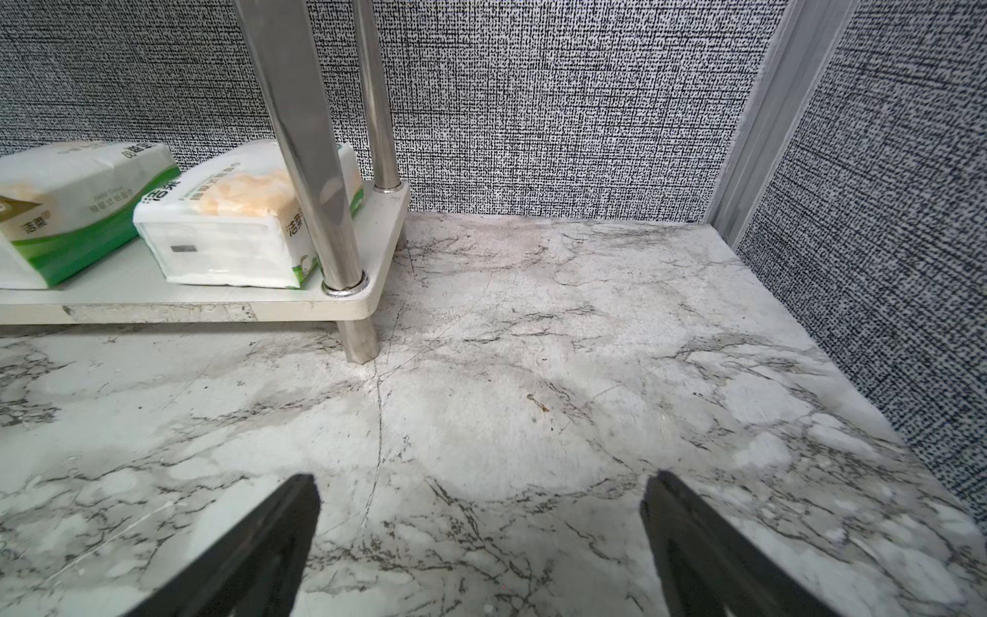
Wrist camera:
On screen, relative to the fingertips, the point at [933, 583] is lower.
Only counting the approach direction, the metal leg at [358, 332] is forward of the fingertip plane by 15 centimetres.
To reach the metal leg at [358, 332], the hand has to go left.
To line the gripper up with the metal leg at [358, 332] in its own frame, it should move 9 centimetres left and 4 centimetres down.
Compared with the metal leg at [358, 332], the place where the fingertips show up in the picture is lower.
